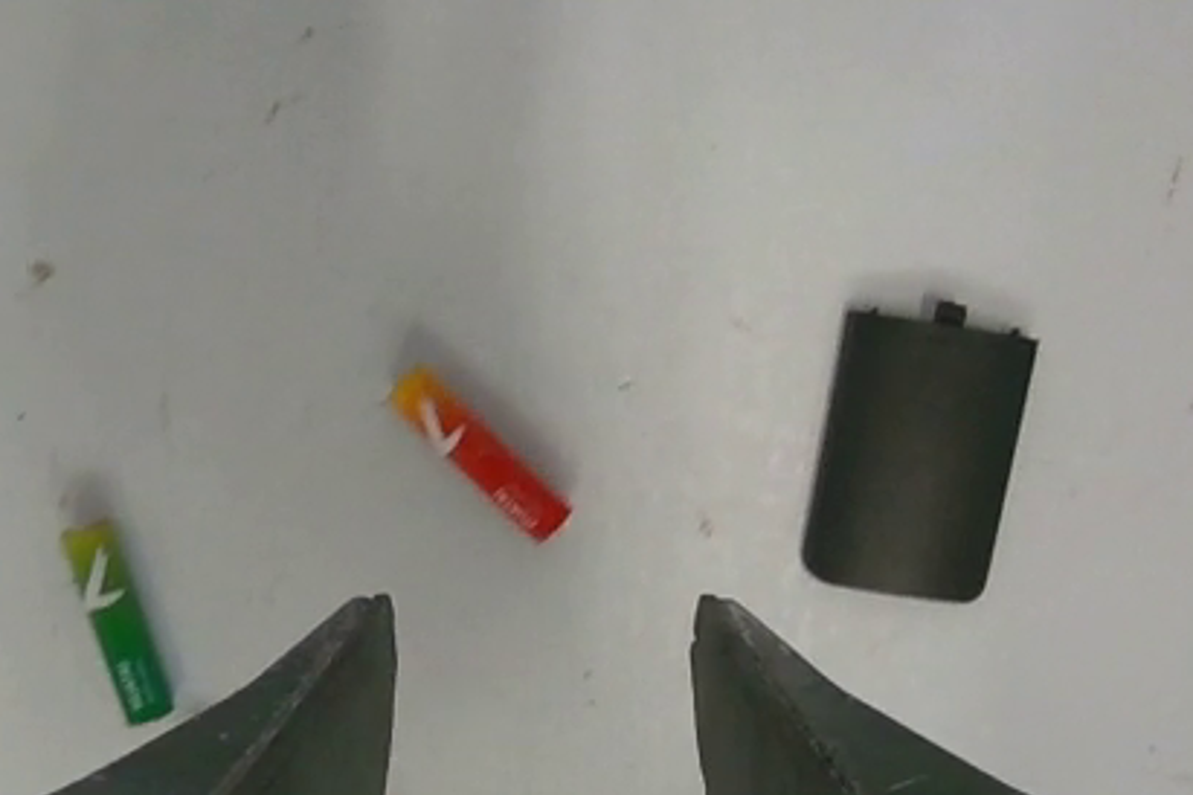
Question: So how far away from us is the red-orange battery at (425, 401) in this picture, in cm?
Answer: Roughly 22.2 centimeters

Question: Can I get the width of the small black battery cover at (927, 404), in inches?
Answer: Roughly 1.5 inches

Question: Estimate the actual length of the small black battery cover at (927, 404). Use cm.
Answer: Roughly 5.9 centimeters

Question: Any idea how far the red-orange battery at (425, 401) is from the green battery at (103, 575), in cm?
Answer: Roughly 7.4 centimeters

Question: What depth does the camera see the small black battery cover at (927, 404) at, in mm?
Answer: Roughly 226 millimeters

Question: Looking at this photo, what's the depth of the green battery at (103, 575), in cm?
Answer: Roughly 22.8 centimeters

